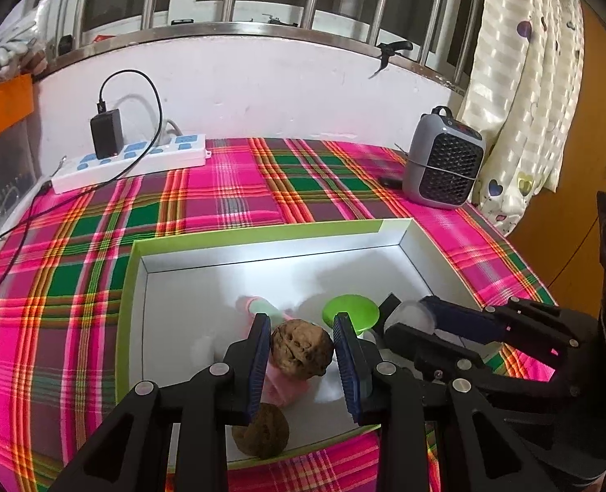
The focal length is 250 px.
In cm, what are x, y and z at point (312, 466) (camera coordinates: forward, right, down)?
(9.7, 0.6, 11.8)

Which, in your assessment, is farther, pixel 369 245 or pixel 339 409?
pixel 369 245

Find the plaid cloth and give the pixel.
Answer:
(75, 264)

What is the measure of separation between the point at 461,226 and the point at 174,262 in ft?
1.209

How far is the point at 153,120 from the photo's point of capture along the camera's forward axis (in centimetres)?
34.5

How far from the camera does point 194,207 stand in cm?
24.5

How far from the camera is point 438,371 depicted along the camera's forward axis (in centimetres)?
9.4

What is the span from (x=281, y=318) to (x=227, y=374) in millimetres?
73

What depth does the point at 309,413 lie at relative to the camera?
122 millimetres

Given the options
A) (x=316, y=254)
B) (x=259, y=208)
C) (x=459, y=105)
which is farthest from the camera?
(x=459, y=105)

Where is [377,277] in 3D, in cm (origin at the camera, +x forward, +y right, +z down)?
(21.1, 6.5, 2.7)

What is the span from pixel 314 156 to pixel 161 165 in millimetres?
239

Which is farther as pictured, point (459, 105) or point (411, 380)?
point (459, 105)

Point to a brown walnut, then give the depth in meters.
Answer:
(301, 347), 0.103 meters

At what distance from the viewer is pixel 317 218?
0.872ft

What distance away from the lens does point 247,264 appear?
0.197 metres

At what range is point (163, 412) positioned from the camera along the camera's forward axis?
0.058m

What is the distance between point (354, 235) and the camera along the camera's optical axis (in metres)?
0.216

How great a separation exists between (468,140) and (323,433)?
0.358m
